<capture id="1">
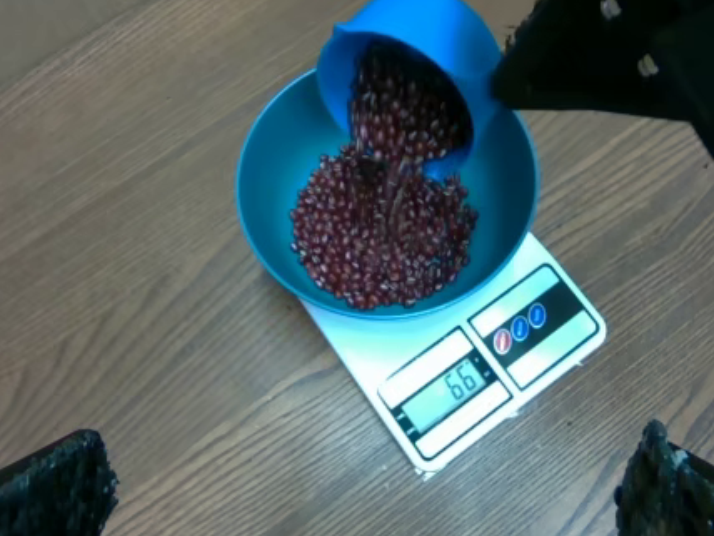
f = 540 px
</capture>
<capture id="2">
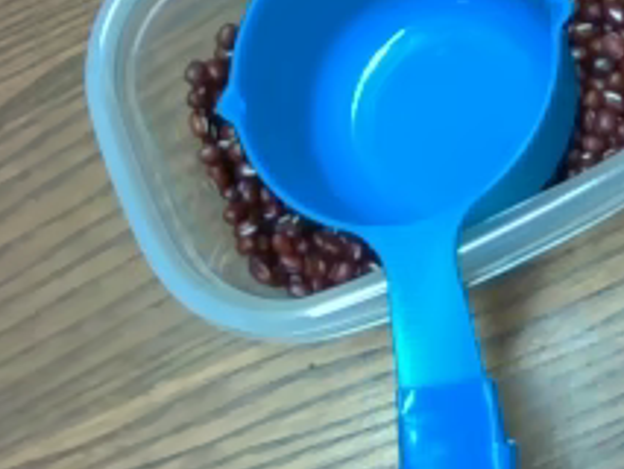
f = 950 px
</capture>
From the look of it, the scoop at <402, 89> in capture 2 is 0.281 m from the camera.
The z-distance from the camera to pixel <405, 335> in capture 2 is 0.220 m.
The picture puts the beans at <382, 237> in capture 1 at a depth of 0.335 m.
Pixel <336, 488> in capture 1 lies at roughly 0.339 m from the camera.
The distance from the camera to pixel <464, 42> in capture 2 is 0.274 m.
